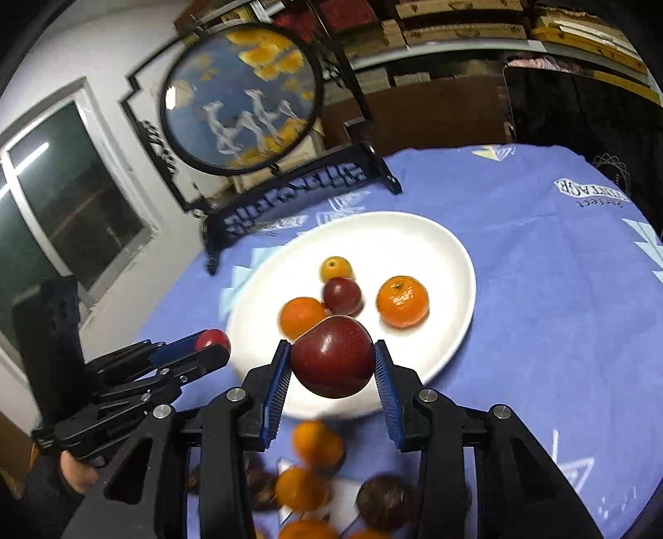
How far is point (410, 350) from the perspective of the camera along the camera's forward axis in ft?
0.651

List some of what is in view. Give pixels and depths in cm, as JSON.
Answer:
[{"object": "dark red plum", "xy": [332, 357], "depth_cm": 10.1}, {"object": "blue-clothed table", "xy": [538, 290], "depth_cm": 18.6}]

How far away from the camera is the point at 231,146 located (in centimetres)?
38.7

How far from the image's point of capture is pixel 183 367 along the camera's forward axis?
13.8 centimetres

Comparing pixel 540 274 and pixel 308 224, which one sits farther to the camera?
pixel 308 224

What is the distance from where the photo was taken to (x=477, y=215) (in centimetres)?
29.5

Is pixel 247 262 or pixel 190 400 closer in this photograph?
pixel 190 400

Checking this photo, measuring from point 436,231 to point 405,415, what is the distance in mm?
224

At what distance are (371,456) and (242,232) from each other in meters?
0.469

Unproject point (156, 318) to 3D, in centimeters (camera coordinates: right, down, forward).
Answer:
(-35.5, 7.2, 41.7)

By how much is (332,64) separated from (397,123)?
29.53 inches

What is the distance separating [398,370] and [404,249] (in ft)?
0.684

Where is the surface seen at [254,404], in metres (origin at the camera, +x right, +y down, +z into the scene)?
(-0.026, 0.040, 0.073)

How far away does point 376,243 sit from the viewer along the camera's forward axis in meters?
0.308

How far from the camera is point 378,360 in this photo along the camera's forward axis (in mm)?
107

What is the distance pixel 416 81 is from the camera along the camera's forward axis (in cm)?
81.0

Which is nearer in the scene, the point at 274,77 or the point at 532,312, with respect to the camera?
the point at 532,312

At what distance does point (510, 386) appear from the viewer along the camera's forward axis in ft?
0.483
